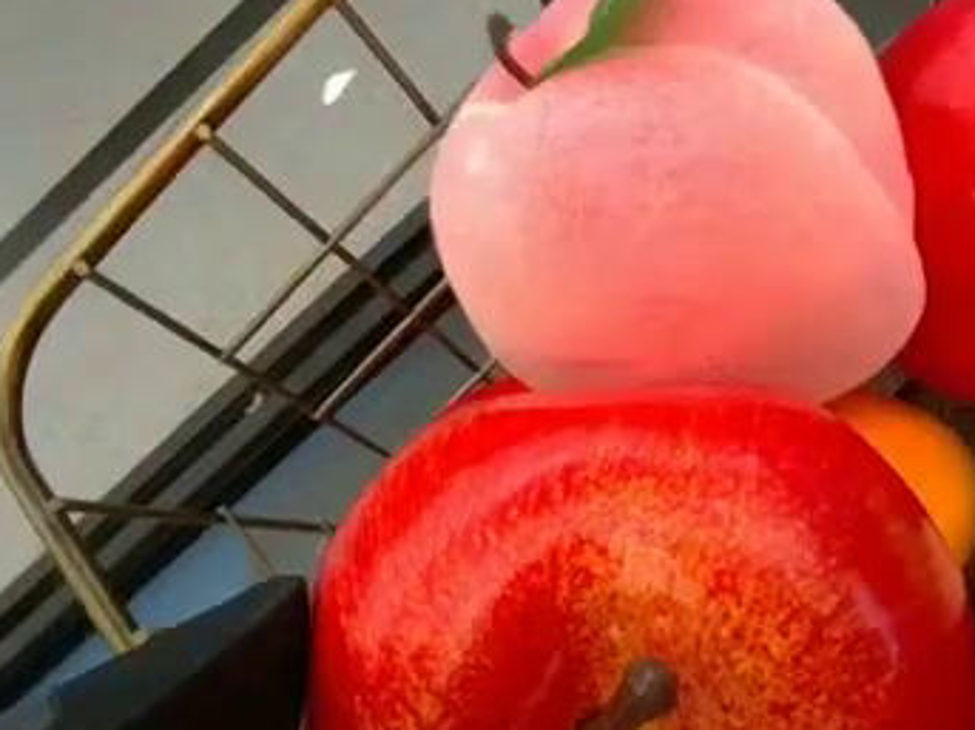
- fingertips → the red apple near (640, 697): 2.4cm
